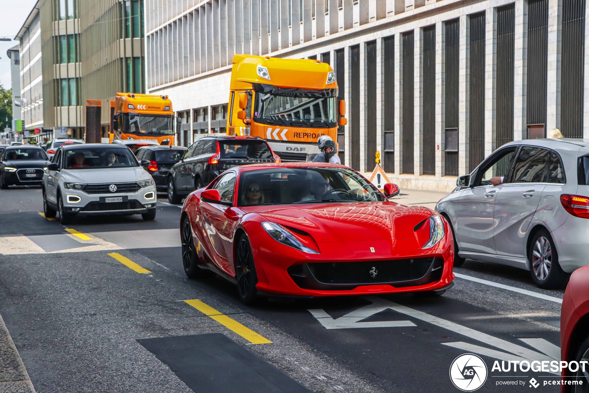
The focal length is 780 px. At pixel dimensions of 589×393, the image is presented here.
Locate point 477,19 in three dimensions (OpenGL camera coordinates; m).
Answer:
(5.87, 5.67, -24.94)

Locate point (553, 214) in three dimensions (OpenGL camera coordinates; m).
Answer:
(2.66, -0.19, -7.99)

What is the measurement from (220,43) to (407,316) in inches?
1714

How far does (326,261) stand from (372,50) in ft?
83.7

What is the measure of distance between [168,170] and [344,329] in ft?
62.4

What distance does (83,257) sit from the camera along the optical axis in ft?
36.1

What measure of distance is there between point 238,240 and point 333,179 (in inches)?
55.3

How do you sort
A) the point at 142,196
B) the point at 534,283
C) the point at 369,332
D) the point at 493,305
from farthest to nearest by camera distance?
the point at 142,196
the point at 534,283
the point at 493,305
the point at 369,332

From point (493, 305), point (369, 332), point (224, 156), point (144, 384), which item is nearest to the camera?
point (144, 384)

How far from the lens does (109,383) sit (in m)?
4.88

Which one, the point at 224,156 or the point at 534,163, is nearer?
the point at 534,163

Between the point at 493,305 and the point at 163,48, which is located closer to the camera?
the point at 493,305

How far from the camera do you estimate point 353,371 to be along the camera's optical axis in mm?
5074

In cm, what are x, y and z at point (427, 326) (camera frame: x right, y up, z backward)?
(108, -106, -634)

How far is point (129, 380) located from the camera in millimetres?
4930

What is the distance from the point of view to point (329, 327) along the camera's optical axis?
634 centimetres

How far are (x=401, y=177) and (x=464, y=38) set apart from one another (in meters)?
6.07

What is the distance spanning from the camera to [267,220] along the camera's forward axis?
703 centimetres

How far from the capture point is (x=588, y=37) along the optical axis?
20062mm

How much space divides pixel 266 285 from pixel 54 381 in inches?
93.2

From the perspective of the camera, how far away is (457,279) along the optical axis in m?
9.02

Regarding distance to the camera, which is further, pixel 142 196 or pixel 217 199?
pixel 142 196

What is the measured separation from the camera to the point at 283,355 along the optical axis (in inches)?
216
